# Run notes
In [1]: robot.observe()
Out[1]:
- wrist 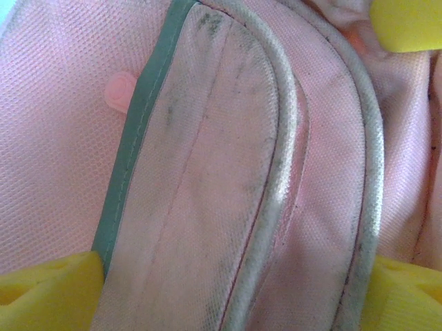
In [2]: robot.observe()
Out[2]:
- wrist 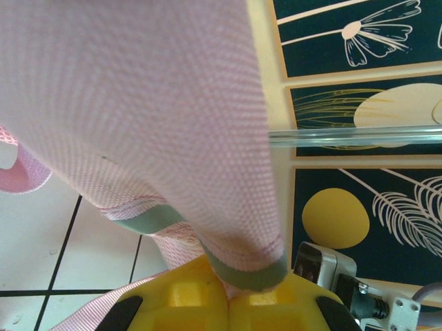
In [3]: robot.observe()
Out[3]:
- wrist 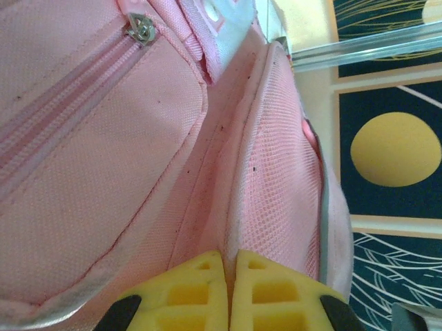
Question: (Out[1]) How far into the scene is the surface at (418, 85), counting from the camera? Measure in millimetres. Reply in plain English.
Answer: Somewhere near 89 mm.

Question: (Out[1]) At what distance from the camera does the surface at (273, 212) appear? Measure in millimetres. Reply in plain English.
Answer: Looks like 75 mm.

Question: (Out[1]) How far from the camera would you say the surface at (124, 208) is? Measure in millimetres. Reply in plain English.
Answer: Looks like 102 mm.

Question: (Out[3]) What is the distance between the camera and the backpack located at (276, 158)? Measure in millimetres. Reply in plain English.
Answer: Around 130 mm.

